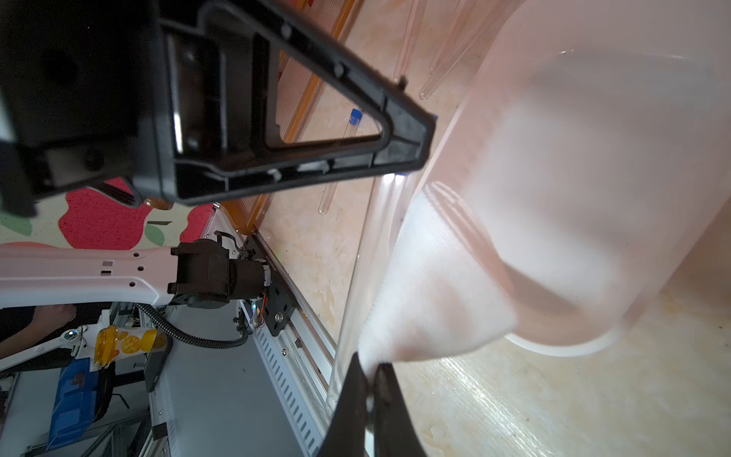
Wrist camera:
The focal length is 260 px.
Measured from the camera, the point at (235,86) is eight centimetres away.
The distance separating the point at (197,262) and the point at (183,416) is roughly forty-four centimetres.
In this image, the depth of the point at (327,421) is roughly thirty-three centimetres.
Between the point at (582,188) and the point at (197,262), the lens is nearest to the point at (582,188).
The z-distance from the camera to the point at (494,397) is twenty-three centimetres.
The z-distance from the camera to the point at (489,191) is twenty-six centimetres.
